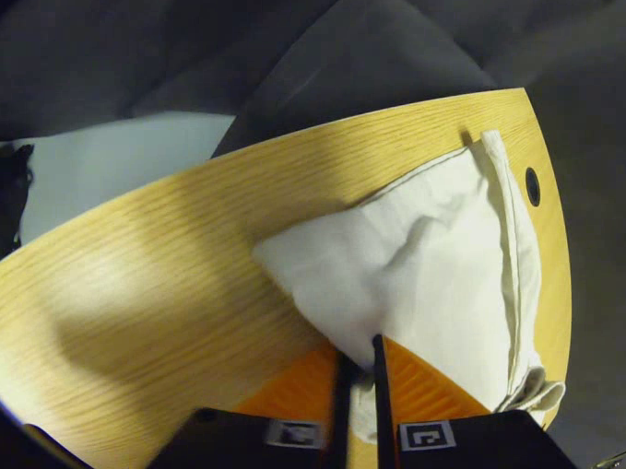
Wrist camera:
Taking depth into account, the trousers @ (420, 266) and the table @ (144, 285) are 129 millimetres apart.
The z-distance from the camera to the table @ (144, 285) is 98 millimetres.
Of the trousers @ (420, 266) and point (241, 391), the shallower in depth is point (241, 391).
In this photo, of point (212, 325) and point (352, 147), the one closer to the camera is point (212, 325).
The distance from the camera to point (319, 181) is 136 millimetres.
